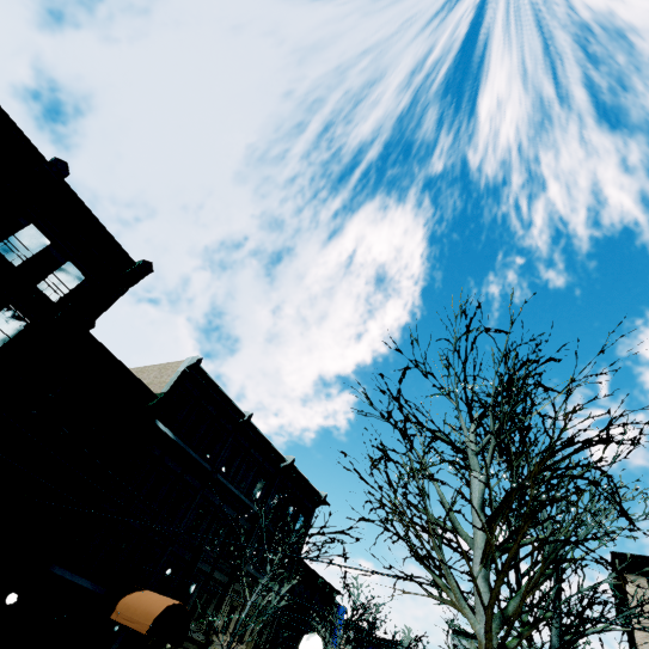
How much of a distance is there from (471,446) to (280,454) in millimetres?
20464

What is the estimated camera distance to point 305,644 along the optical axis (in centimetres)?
364

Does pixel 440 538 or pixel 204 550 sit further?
pixel 204 550

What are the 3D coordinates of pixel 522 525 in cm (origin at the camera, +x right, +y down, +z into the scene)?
(233, 238, 433)

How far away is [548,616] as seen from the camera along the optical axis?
4.93m

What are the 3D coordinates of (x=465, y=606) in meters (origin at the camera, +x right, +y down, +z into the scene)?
(1.75, 3.53, 4.53)

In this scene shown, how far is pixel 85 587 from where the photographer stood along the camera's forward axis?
1486 cm

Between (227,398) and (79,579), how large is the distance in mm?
10410

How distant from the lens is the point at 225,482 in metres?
21.6

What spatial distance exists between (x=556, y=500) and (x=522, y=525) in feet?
1.58

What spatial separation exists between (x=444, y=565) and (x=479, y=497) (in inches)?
55.0

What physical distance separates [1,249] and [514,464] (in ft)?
59.9

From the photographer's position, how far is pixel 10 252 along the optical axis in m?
14.9

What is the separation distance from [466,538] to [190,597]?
1968 cm

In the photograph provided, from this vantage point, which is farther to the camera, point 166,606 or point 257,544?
point 257,544

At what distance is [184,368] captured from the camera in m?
20.8

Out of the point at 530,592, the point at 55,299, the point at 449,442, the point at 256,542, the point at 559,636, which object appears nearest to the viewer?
the point at 530,592

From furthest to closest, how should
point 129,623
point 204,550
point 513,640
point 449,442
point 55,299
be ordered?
point 204,550 > point 55,299 > point 129,623 > point 449,442 > point 513,640

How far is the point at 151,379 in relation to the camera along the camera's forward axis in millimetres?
21881

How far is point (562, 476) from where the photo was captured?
480 centimetres

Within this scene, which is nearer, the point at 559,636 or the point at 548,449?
the point at 548,449

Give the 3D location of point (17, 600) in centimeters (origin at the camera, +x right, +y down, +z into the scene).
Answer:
(-1067, 966, 1274)

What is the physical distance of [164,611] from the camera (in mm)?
13726
